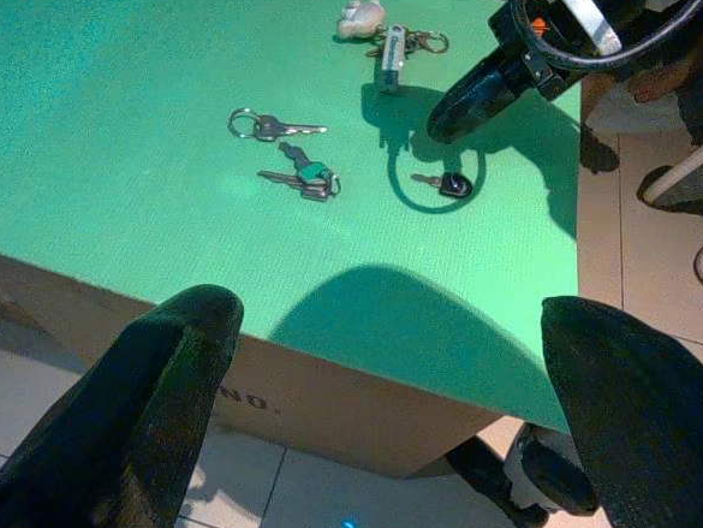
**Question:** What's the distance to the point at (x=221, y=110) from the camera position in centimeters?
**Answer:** Roughly 35.2 cm.

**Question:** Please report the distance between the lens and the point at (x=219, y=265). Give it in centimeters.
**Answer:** Around 28.7 cm.

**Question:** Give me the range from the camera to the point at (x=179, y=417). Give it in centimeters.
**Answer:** 7.2 cm, roughly.

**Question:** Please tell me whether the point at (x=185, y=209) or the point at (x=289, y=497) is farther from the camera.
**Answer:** I think the point at (x=289, y=497).

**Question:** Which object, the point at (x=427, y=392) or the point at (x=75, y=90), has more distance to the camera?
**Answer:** The more distant is the point at (x=75, y=90).

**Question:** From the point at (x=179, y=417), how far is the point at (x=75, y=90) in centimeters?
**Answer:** Roughly 34.9 cm in a straight line.

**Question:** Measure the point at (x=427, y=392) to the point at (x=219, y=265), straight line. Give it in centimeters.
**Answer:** Roughly 14.1 cm in a straight line.

